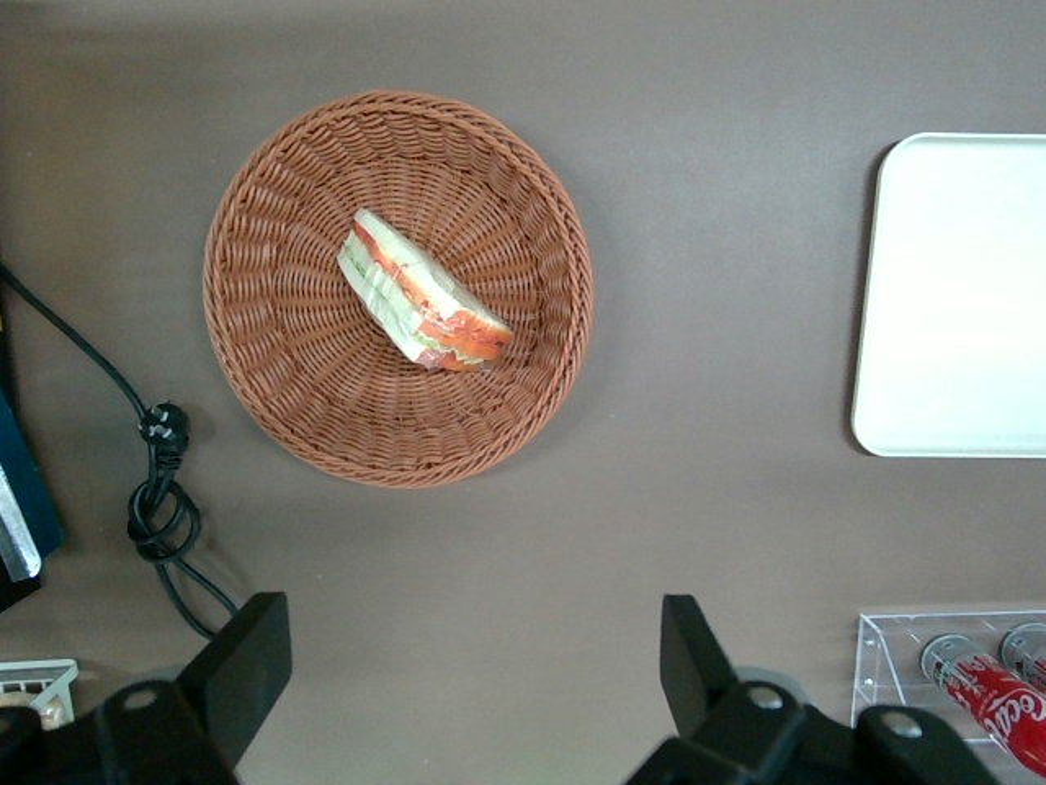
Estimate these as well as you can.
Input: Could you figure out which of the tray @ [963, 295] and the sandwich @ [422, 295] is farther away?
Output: The tray, by depth.
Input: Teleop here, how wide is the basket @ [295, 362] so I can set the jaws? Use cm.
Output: Close to 29 centimetres.
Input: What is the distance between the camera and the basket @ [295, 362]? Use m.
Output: 0.52 metres from the camera.
